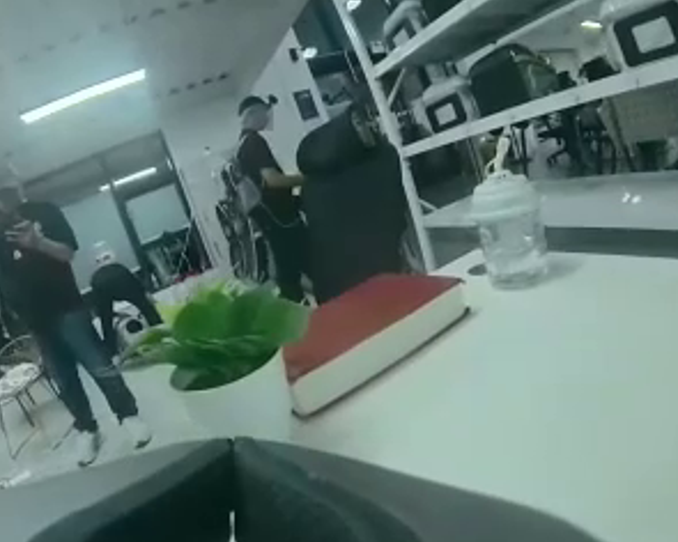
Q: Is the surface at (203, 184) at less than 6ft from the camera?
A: Nope.
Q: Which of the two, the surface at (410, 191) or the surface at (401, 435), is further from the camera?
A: The surface at (410, 191).
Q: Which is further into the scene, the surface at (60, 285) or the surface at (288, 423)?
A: The surface at (60, 285).
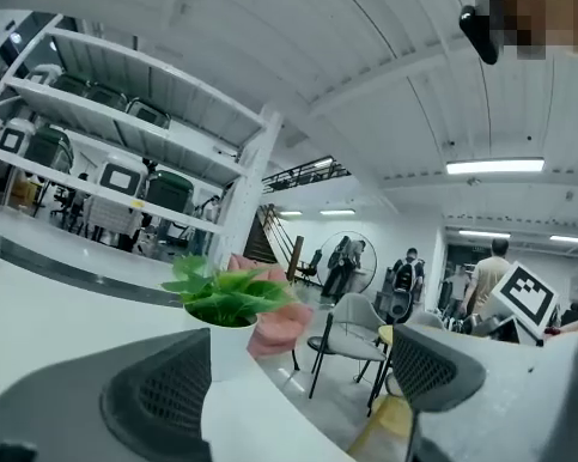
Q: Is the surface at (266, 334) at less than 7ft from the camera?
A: Yep.
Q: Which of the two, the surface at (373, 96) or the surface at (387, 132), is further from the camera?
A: The surface at (387, 132).
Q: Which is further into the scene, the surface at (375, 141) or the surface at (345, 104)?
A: The surface at (375, 141).
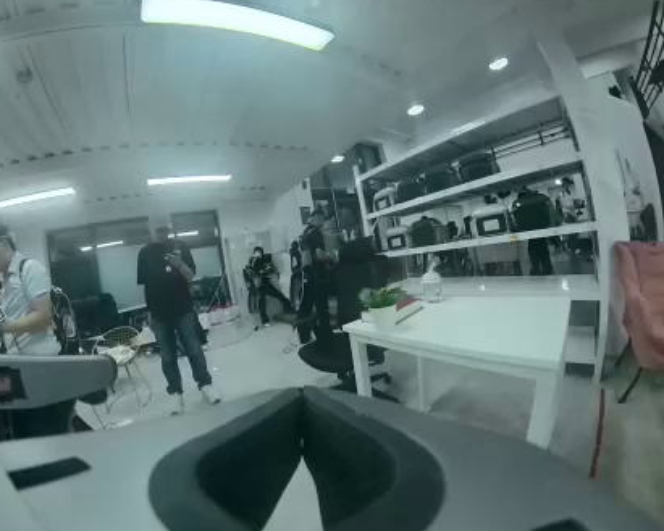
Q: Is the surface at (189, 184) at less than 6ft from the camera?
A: Nope.
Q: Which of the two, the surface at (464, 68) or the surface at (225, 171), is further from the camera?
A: The surface at (225, 171).
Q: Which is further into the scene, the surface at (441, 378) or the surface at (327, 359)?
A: The surface at (441, 378).
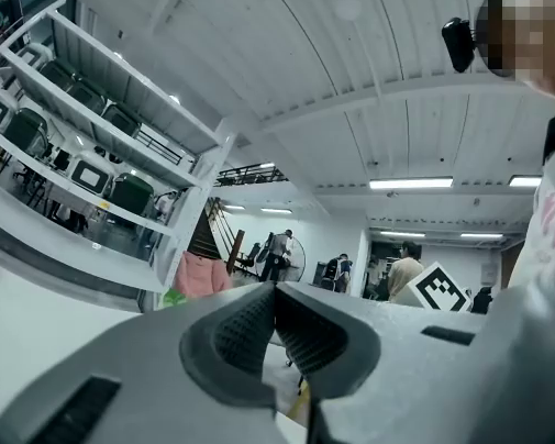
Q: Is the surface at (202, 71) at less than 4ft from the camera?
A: Nope.
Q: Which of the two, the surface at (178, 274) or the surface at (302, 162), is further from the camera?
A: The surface at (302, 162).
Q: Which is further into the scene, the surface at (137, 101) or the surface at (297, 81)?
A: The surface at (297, 81).
